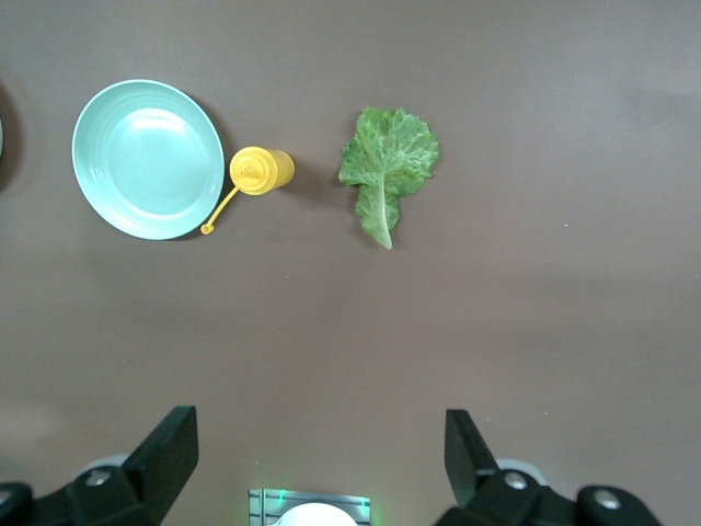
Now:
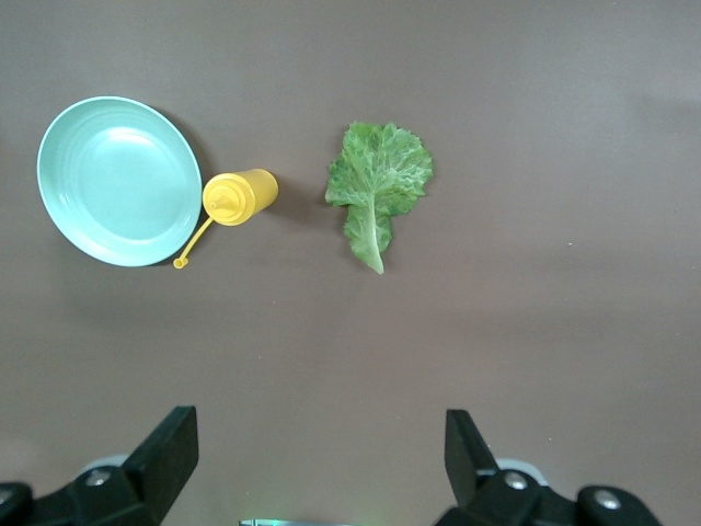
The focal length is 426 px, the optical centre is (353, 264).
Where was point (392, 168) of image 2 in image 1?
[401, 150]
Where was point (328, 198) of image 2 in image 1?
[341, 178]
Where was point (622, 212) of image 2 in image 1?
[615, 195]
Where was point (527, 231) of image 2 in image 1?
[526, 213]
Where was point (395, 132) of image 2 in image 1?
[405, 117]
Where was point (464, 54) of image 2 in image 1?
[470, 46]
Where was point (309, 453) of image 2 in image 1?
[316, 423]
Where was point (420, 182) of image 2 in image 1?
[426, 164]
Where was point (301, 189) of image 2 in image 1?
[316, 169]
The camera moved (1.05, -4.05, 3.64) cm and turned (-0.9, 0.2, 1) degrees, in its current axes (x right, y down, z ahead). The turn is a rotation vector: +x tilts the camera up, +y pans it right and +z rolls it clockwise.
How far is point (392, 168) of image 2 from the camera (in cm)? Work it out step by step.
Match in image 1: (401, 150)
Lens distortion: small
With the camera's turn undone = (401, 150) rotated by (0.9, -0.2, -1) degrees = (398, 142)
Disparity in y = 142 - 168 = -26 px
Pixels from centre = 142 - 264 = -122 px
Depth = (focal length × move down - pixels from centre × move ahead) / disparity = (426 × (-4.05) - (-122) × 3.64) / (-26) = (-1725.3 - (-444.08)) / (-26) = -1281.22 / (-26) = 49.3 cm
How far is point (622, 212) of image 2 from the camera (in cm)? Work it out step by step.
Match in image 1: (615, 195)
Lens distortion: small
With the camera's turn undone = (615, 195) rotated by (0.9, -0.2, -1) degrees = (612, 184)
Disparity in y = 184 - 212 = -28 px
Pixels from centre = 184 - 264 = -80 px
Depth = (focal length × move down - pixels from centre × move ahead) / disparity = (426 × (-4.05) - (-80) × 3.64) / (-28) = (-1725.3 - (-291.2)) / (-28) = -1434.1 / (-28) = 51.2 cm
